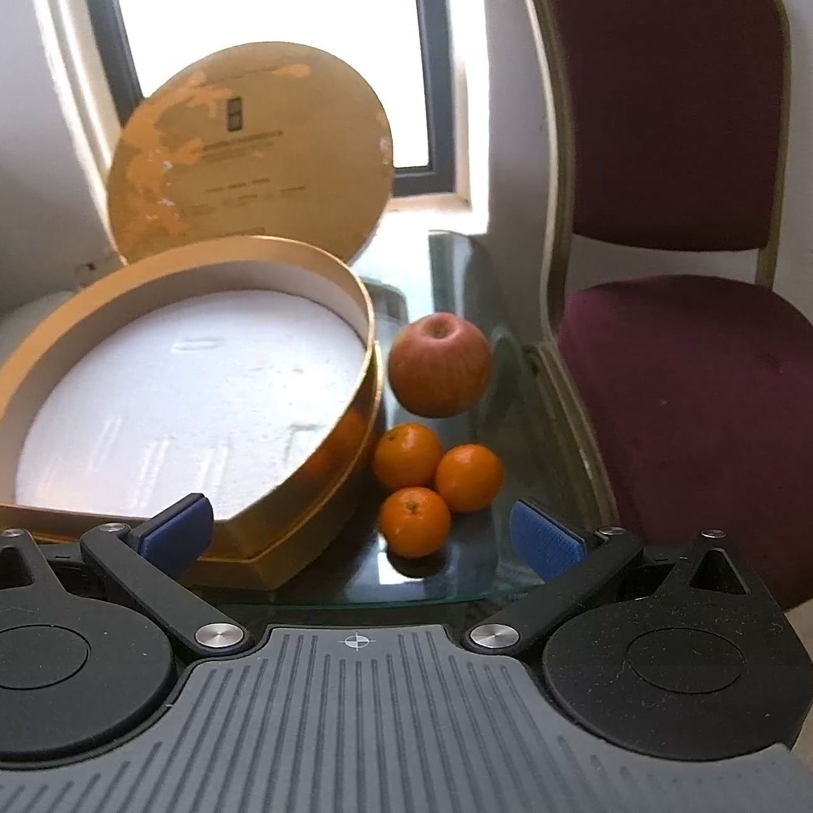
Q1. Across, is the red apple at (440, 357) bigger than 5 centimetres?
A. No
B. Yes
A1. B

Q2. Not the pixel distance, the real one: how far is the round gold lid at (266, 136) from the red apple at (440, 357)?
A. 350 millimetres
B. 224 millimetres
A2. A

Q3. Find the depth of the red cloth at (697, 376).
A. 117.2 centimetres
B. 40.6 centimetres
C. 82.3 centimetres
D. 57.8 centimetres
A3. B

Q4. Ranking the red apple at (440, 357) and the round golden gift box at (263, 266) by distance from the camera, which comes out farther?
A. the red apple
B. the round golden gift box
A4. B

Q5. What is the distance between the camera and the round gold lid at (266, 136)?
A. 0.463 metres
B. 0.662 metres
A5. A

